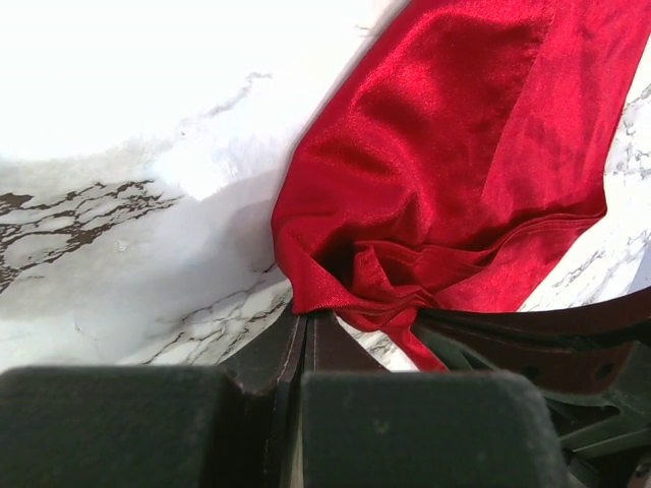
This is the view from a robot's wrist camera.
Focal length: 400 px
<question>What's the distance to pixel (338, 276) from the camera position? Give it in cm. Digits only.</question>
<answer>16.8</answer>
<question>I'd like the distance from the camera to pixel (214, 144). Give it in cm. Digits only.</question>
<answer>12.2</answer>
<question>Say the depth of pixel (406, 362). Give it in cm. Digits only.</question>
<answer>25.1</answer>
